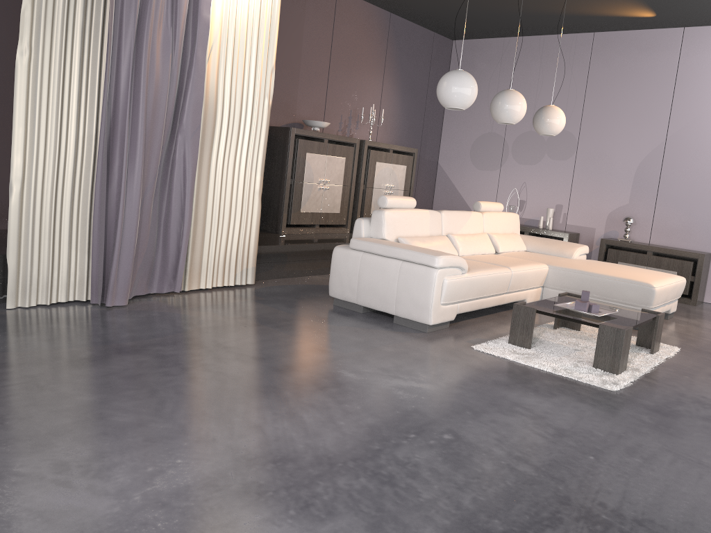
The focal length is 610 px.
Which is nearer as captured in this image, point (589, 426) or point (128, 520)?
point (128, 520)

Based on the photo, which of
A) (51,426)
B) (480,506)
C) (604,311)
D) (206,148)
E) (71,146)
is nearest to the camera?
(480,506)

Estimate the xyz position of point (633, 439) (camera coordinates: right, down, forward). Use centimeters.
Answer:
(121, 88, 267)

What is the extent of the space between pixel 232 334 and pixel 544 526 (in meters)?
2.16

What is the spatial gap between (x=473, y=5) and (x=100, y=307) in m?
5.23

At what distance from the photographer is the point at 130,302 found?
13.3ft

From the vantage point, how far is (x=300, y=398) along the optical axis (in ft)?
8.92

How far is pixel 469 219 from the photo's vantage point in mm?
5572

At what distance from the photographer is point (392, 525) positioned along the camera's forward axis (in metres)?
1.82

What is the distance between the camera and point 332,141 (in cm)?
681

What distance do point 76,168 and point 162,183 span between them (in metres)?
0.59

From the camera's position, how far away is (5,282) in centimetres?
370

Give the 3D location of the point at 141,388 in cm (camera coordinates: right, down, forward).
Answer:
(-92, 65, 263)

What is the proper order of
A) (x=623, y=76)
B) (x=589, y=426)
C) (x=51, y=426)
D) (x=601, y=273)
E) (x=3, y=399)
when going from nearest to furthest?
1. (x=51, y=426)
2. (x=3, y=399)
3. (x=589, y=426)
4. (x=601, y=273)
5. (x=623, y=76)

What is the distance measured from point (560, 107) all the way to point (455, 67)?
5.60 feet

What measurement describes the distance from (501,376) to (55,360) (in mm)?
2255

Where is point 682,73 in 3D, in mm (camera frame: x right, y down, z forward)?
(3658, -1825, 6886)

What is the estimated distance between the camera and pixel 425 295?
13.4ft

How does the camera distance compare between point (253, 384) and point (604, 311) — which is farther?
point (604, 311)

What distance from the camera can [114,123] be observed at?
12.4 ft

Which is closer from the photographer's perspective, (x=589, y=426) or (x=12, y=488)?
(x=12, y=488)

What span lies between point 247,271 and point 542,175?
455 cm

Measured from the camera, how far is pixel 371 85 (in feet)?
24.8
